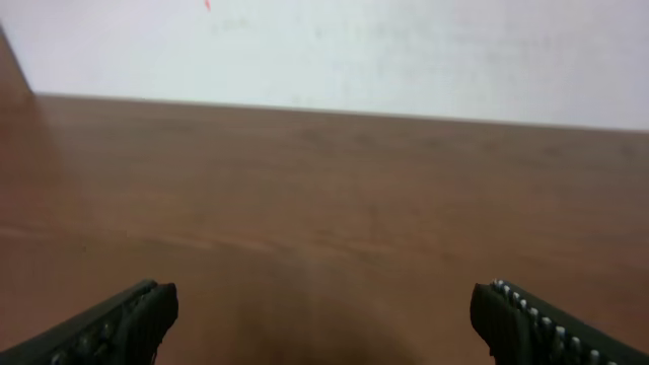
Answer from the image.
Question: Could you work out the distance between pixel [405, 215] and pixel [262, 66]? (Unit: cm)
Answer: 36.8

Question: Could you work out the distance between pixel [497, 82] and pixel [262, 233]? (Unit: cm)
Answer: 49.2

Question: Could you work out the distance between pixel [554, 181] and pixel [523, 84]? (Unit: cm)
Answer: 21.2

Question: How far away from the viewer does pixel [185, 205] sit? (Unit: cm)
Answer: 37.0

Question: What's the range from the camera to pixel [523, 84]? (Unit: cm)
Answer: 57.6

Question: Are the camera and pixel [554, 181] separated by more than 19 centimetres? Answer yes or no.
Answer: Yes

